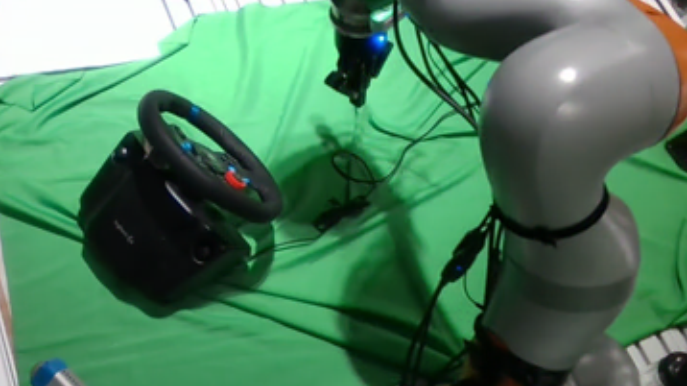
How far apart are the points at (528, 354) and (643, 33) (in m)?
0.343
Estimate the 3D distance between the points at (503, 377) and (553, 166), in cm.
27.4
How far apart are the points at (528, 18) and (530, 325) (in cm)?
31.4
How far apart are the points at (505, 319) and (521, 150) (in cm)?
23.7
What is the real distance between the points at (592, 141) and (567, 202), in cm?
6.6
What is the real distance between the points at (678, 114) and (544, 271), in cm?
19.5
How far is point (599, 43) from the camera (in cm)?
77.3
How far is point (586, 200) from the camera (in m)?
0.800
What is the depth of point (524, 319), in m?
0.910
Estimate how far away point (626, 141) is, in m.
0.769
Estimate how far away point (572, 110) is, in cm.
74.7
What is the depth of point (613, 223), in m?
0.832
